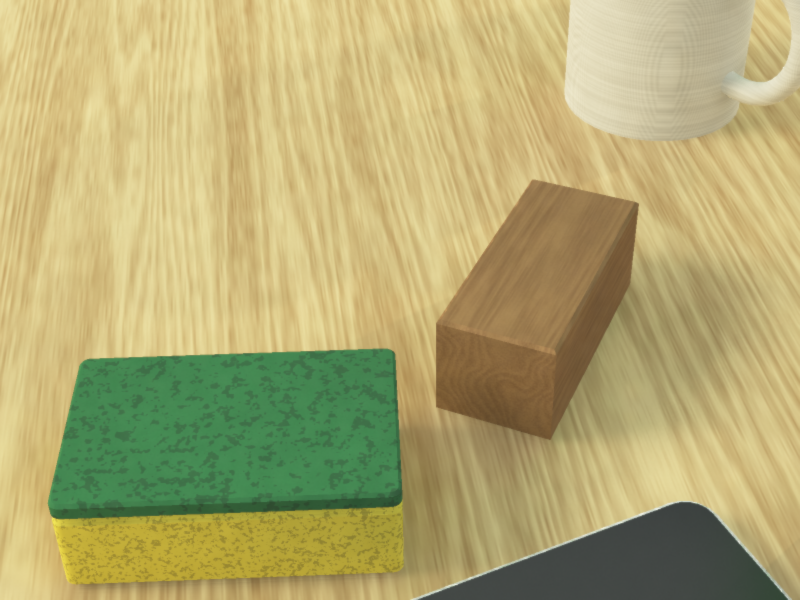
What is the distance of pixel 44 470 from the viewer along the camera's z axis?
433 mm

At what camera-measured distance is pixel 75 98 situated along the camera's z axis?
62.3 centimetres

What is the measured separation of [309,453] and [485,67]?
303mm

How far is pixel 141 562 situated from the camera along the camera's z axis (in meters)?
0.388

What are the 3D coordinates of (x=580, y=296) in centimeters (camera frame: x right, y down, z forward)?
(5.8, -0.1, 43.7)

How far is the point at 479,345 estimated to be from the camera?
1.401ft

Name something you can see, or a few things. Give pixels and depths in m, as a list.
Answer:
- block (535, 308): 0.433 m

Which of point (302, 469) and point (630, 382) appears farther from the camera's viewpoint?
point (630, 382)

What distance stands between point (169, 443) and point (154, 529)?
0.026 m

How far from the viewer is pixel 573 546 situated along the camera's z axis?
393 mm

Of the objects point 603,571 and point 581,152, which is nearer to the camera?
point 603,571

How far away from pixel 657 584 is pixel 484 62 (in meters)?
0.328

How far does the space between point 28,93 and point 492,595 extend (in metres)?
0.364

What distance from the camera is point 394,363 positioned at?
0.419m

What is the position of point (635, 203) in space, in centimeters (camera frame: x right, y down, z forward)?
(8.4, -3.4, 47.9)

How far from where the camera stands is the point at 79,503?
374 mm

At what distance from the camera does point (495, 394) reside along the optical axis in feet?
1.432

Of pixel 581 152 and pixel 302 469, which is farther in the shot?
pixel 581 152
